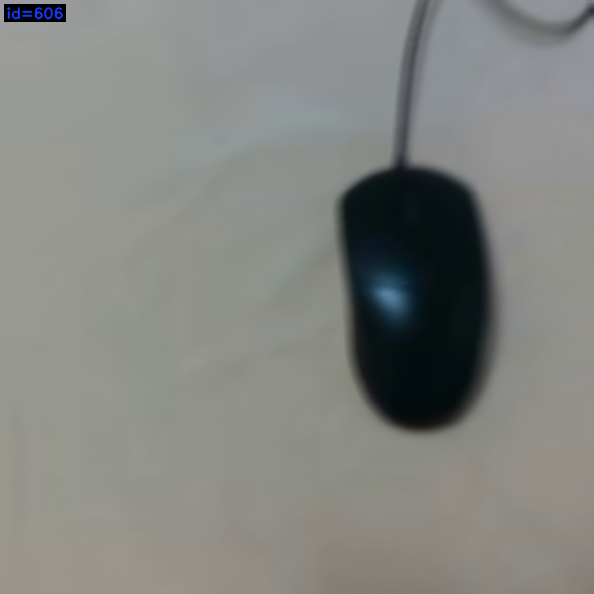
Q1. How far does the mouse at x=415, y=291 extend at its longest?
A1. My estimate is 11.0 cm.

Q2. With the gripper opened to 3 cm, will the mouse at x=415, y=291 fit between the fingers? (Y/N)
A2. N.

